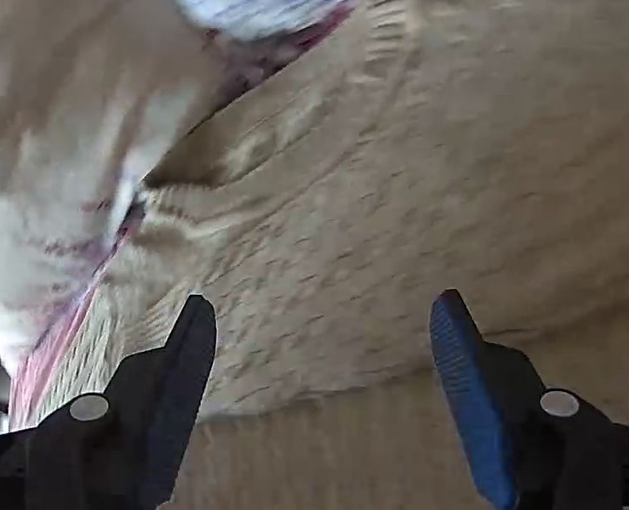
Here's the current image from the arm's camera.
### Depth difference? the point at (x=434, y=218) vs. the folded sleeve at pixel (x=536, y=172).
27 millimeters.

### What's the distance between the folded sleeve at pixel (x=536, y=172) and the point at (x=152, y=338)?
235 millimeters.

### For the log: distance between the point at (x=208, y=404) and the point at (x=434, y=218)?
142 millimeters.

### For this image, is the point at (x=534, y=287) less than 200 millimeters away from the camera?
Yes.

